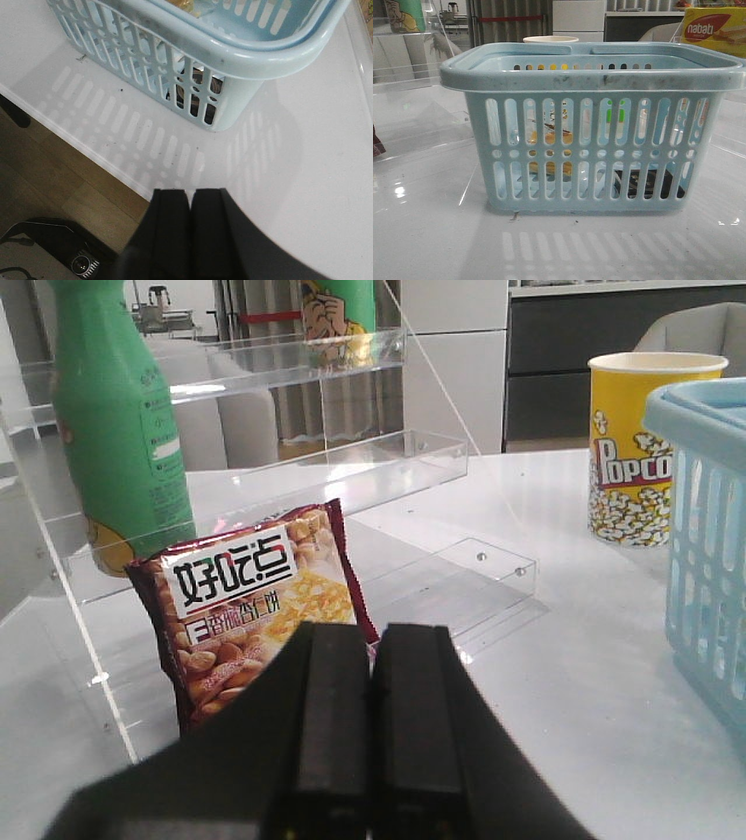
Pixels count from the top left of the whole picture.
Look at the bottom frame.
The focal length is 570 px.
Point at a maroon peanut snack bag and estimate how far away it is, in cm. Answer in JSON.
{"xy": [250, 608], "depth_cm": 37.0}
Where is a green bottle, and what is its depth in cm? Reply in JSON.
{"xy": [116, 421], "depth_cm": 33.5}
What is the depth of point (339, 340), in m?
0.496
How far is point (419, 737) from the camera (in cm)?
7.8
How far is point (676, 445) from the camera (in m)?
0.310
